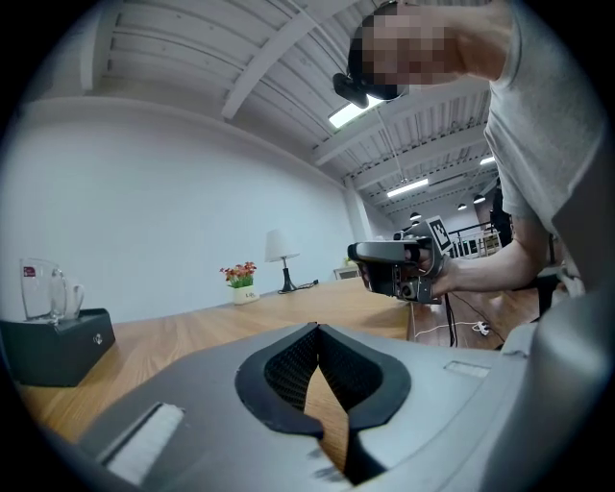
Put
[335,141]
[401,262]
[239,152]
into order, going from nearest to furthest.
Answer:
[401,262]
[239,152]
[335,141]

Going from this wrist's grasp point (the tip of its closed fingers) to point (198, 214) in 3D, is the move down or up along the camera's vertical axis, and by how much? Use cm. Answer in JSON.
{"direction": "up", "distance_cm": 32.3}

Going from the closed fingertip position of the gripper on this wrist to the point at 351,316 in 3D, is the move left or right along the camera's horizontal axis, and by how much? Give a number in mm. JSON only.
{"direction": "right", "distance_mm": 76}

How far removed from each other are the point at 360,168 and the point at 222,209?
3.222m

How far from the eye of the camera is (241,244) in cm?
127.9

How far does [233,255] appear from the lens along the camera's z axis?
3.958ft

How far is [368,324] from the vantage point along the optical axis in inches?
8.61

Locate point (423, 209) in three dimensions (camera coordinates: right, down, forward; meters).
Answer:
(3.934, -1.284, 4.205)

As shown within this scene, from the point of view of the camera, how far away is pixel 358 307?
31.9 cm

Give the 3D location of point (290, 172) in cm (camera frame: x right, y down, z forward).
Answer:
(-28.0, -109.4, 198.3)

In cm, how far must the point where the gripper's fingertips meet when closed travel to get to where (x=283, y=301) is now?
48.1

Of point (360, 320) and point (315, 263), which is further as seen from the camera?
point (315, 263)

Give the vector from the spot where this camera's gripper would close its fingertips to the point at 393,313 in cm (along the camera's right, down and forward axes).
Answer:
(14.5, 6.9, 12.0)

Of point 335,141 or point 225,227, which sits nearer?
point 225,227

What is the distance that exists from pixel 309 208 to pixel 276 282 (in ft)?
4.041

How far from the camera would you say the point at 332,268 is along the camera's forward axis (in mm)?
2298

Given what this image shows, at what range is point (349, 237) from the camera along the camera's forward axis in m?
2.958

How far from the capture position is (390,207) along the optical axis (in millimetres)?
4710

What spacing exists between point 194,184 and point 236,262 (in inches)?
31.43

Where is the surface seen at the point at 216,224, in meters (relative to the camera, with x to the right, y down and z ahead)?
(-0.811, -0.197, 1.133)

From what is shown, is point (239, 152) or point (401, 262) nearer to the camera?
point (401, 262)

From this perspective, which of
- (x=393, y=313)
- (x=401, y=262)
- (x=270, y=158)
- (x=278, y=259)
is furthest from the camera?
(x=270, y=158)

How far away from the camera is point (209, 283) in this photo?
100.6 centimetres

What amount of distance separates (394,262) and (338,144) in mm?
2514

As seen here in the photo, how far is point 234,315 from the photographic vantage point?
1.380 feet

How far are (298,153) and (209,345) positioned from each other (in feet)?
8.217

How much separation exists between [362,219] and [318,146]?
174.3 cm
